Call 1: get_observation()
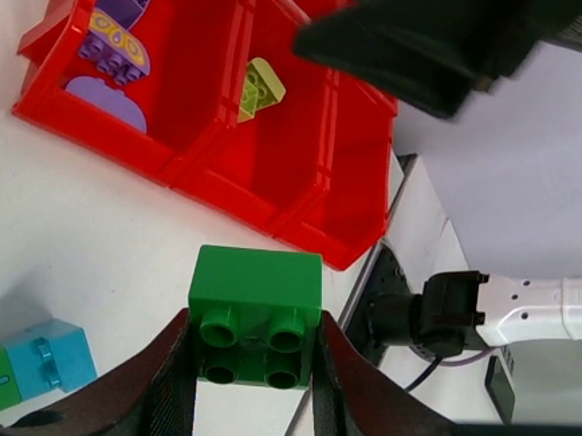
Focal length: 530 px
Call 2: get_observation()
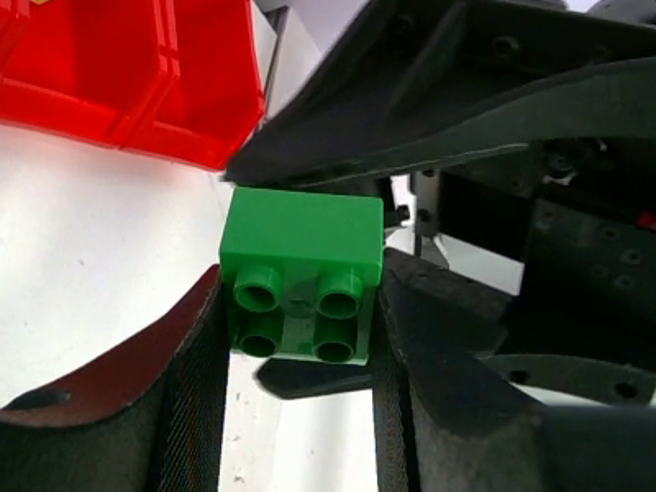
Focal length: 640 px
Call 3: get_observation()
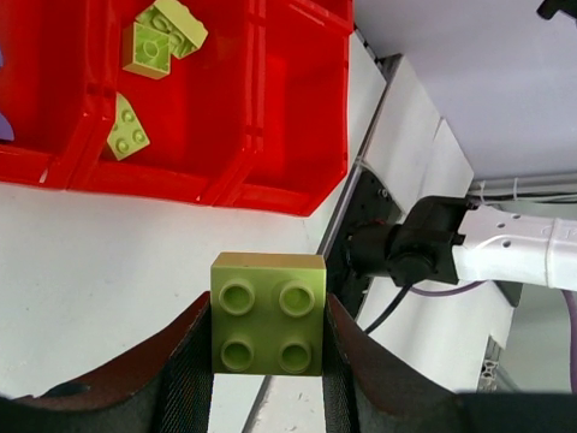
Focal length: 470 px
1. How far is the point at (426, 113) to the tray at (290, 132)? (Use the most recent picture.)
30.2 cm
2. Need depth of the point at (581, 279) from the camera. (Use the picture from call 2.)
19.3 cm
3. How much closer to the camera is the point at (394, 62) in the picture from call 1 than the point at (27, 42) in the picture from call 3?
9.4 cm
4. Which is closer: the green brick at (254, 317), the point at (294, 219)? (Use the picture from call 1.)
the green brick at (254, 317)
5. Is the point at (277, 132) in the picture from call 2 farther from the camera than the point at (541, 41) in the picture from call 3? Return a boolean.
false
